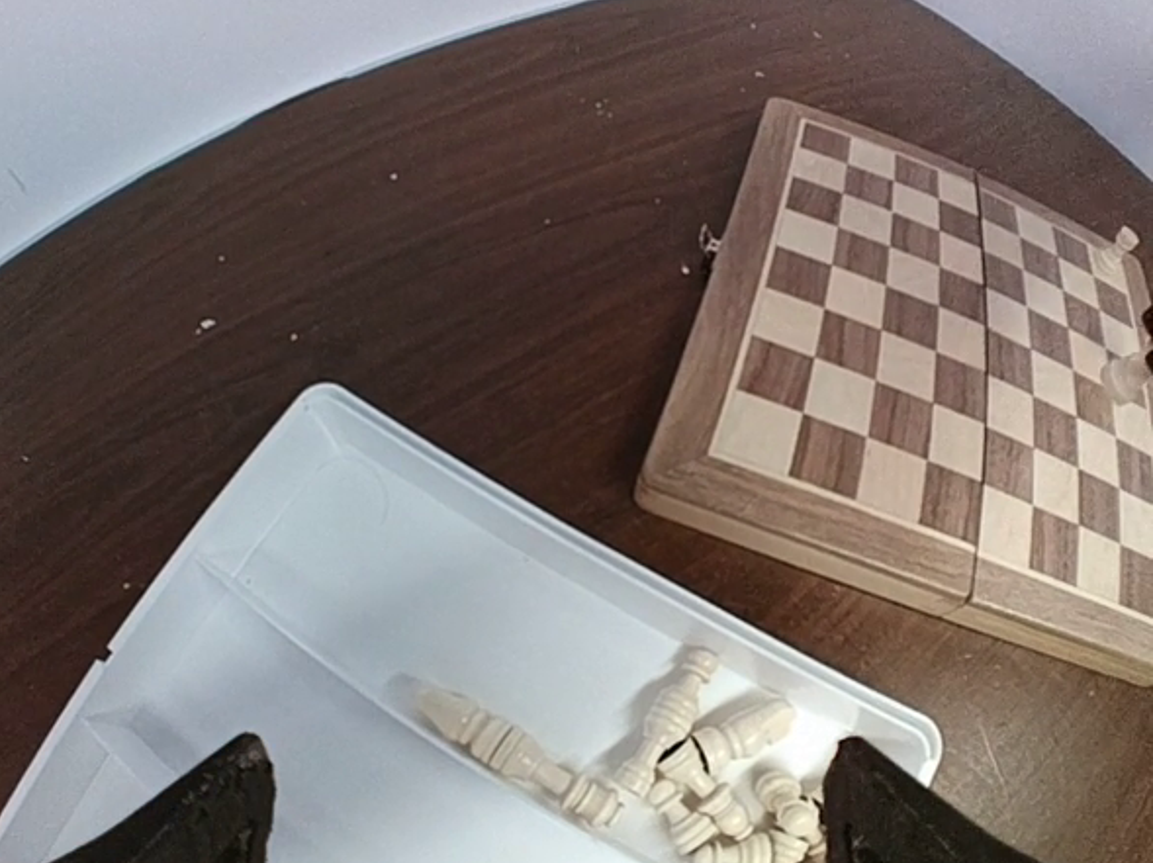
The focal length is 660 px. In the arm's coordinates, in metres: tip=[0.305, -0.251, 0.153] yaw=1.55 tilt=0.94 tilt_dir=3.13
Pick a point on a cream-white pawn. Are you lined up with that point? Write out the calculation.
Cream-white pawn: pixel (490, 736)
Spot straight below the gripper: (556, 783)
Gap right in the picture ≈ -0.023 m
Gap up in the picture ≈ 0.016 m
Picture right, in the arm's axes = (cos(yaw), sin(yaw)) = (cos(1.55), sin(1.55)) = (0.021, 1.000)
Picture up, in the arm's axes = (-sin(yaw), cos(yaw)) = (-1.000, 0.021)
Move = gap right × picture right + gap up × picture up = -0.023 × (0.021, 1.000) + 0.016 × (-1.000, 0.021) = (-0.016, -0.023) m
New position = tip + move = (0.305, -0.251) + (-0.016, -0.023) = (0.289, -0.274) m
Distance to move = √((-0.016)² + (-0.023)²) = 0.028 m
Lined up (within 0.02 m)? 0.028 ≥ 0.02, so no
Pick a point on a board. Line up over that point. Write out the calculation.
Board: pixel (889, 417)
Spot straight below the gripper: (556, 783)
Gap right in the picture ≈ 0.142 m
Gap up in the picture ≈ 0.137 m
Picture right, in the arm's axes = (cos(yaw), sin(yaw)) = (cos(1.55), sin(1.55)) = (0.021, 1.000)
Picture up, in the arm's axes = (-sin(yaw), cos(yaw)) = (-1.000, 0.021)
Move = gap right × picture right + gap up × picture up = 0.142 × (0.021, 1.000) + 0.137 × (-1.000, 0.021) = (-0.134, 0.145) m
New position = tip + move = (0.305, -0.251) + (-0.134, 0.145) = (0.171, -0.106) m
Distance to move = √((-0.134)² + 0.145²) = 0.197 m
Lined up before the move (within 0.02 m)? 0.197 ≥ 0.02, so no
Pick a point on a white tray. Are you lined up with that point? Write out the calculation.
White tray: pixel (359, 568)
Spot straight below the gripper: (556, 783)
Gap right in the picture ≈ -0.079 m
Gap up in the picture ≈ 0.080 m
Picture right, in the arm's axes = (cos(yaw), sin(yaw)) = (cos(1.55), sin(1.55)) = (0.021, 1.000)
Picture up, in the arm's axes = (-sin(yaw), cos(yaw)) = (-1.000, 0.021)
Move = gap right × picture right + gap up × picture up = -0.079 × (0.021, 1.000) + 0.080 × (-1.000, 0.021) = (-0.082, -0.077) m
New position = tip + move = (0.305, -0.251) + (-0.082, -0.077) = (0.223, -0.328) m
Distance to move = √((-0.082)² + (-0.077)²) = 0.112 m
Lined up (within 0.02 m)? 0.112 ≥ 0.02, so no
